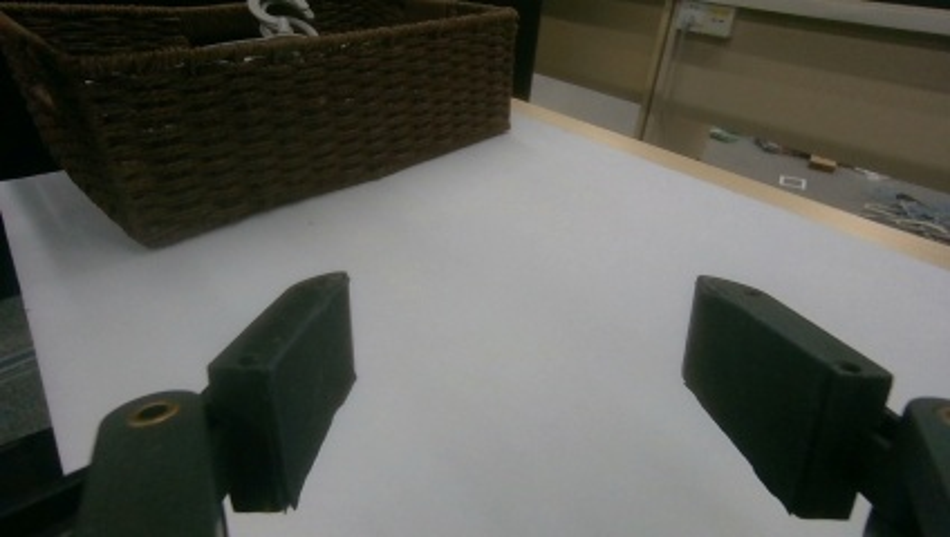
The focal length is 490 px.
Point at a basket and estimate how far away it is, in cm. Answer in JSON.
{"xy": [207, 126], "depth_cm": 32.4}
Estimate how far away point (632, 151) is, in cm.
51.3
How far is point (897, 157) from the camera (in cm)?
116.2
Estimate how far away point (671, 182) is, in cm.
45.1
